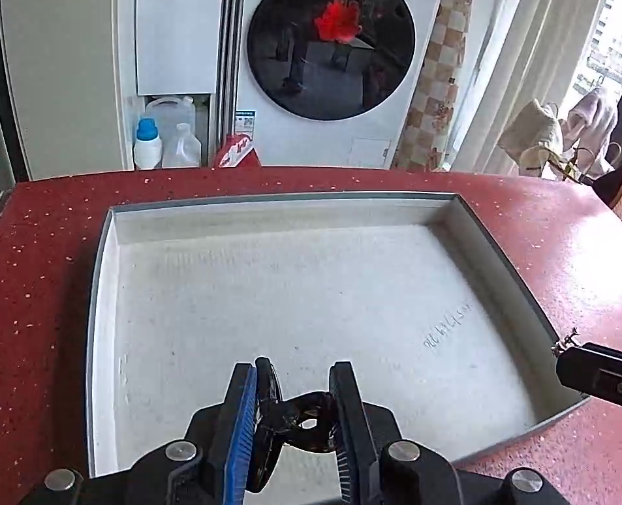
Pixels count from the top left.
Point [228, 430] has a depth from the camera of 0.079 m.
The actual distance between point [379, 431] and point [8, 93] is close to 0.960 m.
The distance from the camera to point [379, 431] comes out to 0.083 m.
The distance from the camera to point [468, 147] exceeds that to point [8, 93] by 0.611 m.
The range from the camera to point [613, 278] is 0.362 m.
Point [350, 418] appears at a camera distance of 0.084 m.
Along the camera's viewing axis, point [120, 59] is 0.722 m out.
